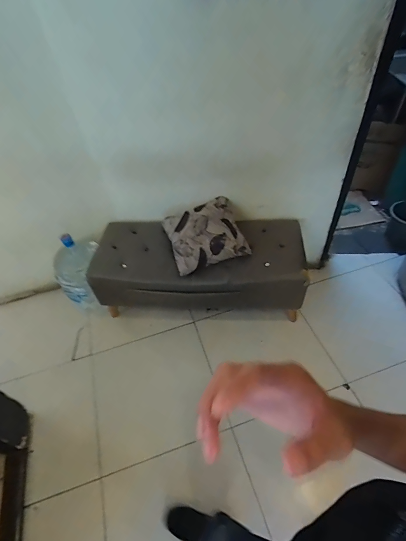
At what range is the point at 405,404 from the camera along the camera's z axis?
1392mm

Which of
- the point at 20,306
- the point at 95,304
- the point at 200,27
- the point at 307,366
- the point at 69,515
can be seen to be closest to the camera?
the point at 200,27

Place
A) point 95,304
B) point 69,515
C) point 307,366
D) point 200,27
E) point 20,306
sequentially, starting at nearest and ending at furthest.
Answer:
point 200,27 → point 69,515 → point 307,366 → point 95,304 → point 20,306

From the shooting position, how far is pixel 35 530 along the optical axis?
3.897 ft

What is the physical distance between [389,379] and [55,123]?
6.566 ft

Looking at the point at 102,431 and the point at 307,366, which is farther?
the point at 307,366

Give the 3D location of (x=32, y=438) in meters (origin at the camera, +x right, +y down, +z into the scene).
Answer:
(-0.800, 0.793, 1.427)

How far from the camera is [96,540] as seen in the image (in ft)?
3.947

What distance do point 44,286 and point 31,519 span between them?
4.006 ft

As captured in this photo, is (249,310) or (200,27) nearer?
(200,27)

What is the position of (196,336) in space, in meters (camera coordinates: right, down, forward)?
(-0.033, 0.365, 1.671)

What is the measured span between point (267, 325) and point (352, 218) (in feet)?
4.202

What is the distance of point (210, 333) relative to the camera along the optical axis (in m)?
1.684

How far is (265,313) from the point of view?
1705mm

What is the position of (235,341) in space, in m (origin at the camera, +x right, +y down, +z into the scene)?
(0.181, 0.390, 1.674)

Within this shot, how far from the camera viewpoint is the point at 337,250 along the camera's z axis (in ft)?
6.816

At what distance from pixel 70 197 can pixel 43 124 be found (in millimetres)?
355

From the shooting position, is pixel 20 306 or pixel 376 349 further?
pixel 20 306

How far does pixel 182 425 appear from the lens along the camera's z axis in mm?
1418

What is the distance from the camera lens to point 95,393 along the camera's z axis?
147.3 cm

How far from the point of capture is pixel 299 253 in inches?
60.51

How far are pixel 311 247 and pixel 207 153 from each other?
3.140 feet

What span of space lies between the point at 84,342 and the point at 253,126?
60.05 inches
